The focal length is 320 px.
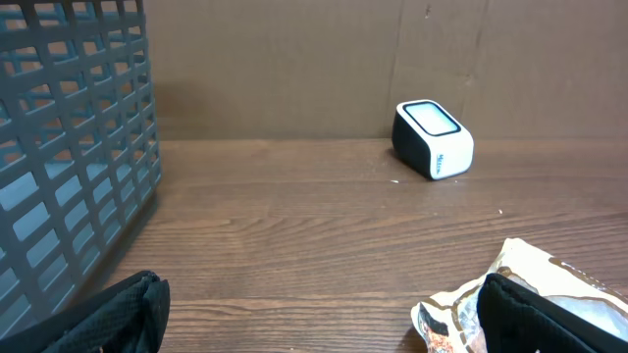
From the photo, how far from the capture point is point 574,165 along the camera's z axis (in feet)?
1.78

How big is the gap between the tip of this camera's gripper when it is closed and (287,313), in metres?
0.21

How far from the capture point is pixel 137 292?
0.08 metres

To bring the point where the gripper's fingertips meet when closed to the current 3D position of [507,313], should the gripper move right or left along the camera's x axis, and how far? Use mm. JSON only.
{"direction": "right", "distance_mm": 51}

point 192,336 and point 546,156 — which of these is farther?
point 546,156

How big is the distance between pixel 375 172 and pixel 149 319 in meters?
0.45

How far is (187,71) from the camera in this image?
0.57 m

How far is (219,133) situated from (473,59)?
1.614 ft

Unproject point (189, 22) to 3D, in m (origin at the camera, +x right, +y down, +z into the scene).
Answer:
(-0.209, -0.261, 0.531)

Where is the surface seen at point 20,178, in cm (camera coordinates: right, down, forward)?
(-18.5, 0.1, 19.8)

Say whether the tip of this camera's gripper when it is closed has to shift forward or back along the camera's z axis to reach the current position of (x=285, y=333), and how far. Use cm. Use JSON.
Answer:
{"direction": "forward", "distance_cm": 17.3}

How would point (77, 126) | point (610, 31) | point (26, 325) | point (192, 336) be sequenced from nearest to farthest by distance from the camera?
point (26, 325), point (77, 126), point (192, 336), point (610, 31)

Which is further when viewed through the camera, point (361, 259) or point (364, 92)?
point (364, 92)

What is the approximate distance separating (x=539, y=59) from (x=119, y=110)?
0.67 meters

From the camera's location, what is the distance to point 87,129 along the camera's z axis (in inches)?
9.79

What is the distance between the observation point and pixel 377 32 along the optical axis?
54.4 cm

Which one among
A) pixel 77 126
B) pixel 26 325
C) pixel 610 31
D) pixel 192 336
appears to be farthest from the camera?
pixel 610 31

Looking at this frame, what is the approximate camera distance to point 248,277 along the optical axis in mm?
322

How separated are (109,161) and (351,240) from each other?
0.847 feet

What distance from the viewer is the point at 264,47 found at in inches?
21.76

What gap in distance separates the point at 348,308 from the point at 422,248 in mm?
122

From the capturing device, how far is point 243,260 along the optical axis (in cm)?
34.1

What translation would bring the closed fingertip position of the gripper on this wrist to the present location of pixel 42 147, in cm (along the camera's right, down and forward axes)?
(-17.4, -5.3, 10.8)

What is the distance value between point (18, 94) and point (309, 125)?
0.47 m

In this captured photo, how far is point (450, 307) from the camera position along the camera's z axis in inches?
10.51

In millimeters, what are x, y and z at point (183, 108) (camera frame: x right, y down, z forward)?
(-247, -131, 601)

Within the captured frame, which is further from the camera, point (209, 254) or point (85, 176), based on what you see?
point (209, 254)
